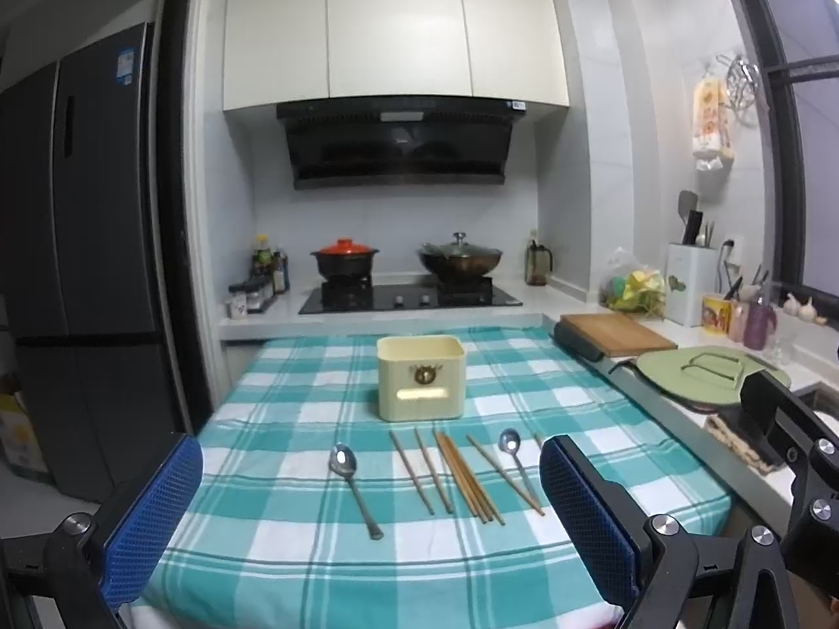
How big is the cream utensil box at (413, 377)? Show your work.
Real span ≈ 15.4 cm
Opposite edges: (379, 379), (465, 376)
Span in the image = √((465 - 379)² + (379 - 376)²) = 86 px
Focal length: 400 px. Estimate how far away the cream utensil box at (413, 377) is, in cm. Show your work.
Distance from the camera = focal length · real span / span in the image = 400 · 15.4 / 86 = 71.6 cm
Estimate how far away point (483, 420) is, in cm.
70.8
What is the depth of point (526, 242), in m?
1.70
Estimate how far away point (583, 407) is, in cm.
70.6
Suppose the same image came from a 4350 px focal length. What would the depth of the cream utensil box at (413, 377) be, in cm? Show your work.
Distance from the camera = focal length · real span / span in the image = 4350 · 15.4 / 86 = 779.0 cm
